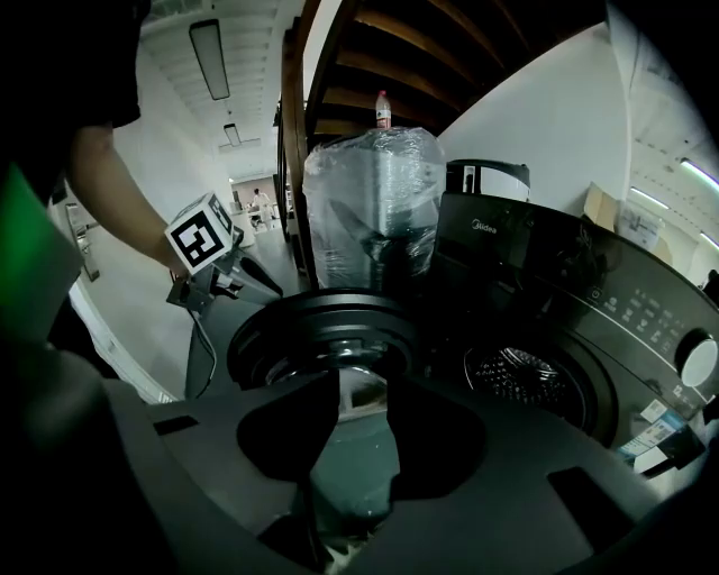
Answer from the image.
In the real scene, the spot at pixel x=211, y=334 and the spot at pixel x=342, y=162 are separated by 164.7 centimeters, point to point.
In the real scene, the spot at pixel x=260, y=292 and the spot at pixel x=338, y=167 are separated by 58.0 centimeters, point to point.
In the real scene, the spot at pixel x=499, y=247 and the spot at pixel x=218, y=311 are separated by 209.0 centimeters, point to point.
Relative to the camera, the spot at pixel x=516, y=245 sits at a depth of 19.8 centimeters.
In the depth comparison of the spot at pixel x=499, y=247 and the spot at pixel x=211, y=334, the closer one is the spot at pixel x=499, y=247.
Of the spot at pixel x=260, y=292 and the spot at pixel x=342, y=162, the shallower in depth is the spot at pixel x=260, y=292.
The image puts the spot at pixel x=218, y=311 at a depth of 142.8 centimeters.
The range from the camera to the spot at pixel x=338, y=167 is 57.1 centimeters.
